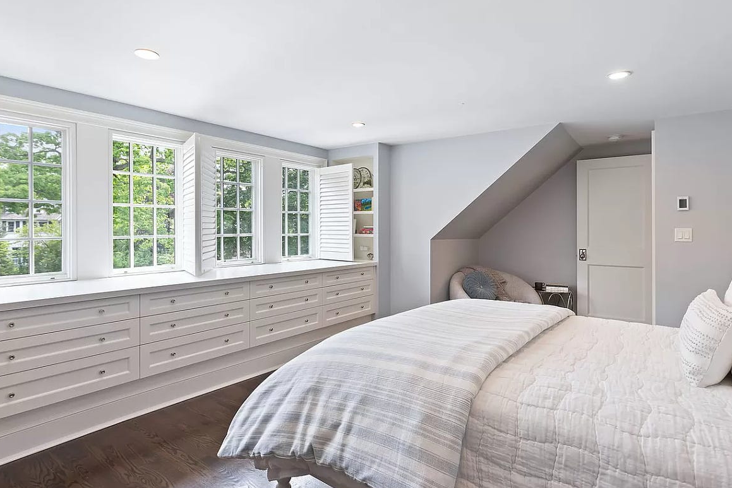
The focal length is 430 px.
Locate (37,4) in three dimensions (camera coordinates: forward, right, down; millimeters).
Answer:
(1820, -1455, -1063)

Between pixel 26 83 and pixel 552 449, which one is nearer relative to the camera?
pixel 552 449

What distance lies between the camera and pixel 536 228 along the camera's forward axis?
5.62 meters

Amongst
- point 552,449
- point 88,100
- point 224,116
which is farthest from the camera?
point 224,116

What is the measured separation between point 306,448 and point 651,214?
4673 mm

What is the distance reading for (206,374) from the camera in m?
3.31

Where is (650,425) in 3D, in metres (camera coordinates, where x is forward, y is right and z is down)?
(1.24, 0.79, 0.51)

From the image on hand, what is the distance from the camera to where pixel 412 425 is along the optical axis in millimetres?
1424

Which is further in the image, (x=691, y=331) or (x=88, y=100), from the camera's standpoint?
(x=88, y=100)

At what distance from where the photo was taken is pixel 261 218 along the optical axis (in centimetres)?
459

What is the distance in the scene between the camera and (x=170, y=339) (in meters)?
3.01

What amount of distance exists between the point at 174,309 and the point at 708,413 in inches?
115

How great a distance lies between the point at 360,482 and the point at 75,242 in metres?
2.79

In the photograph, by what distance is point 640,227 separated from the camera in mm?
4772

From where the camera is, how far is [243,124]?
3.99 metres

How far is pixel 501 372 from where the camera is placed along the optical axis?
1623 millimetres

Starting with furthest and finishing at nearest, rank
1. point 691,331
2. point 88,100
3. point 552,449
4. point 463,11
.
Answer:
point 88,100 > point 463,11 > point 691,331 > point 552,449

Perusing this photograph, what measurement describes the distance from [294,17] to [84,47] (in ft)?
4.04

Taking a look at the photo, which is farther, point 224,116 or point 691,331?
point 224,116

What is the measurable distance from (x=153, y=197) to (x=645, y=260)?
16.6 feet

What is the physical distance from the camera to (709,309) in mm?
1581

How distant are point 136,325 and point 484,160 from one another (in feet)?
11.4

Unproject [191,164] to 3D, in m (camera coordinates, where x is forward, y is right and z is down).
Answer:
(3.48, -1.45, -0.66)
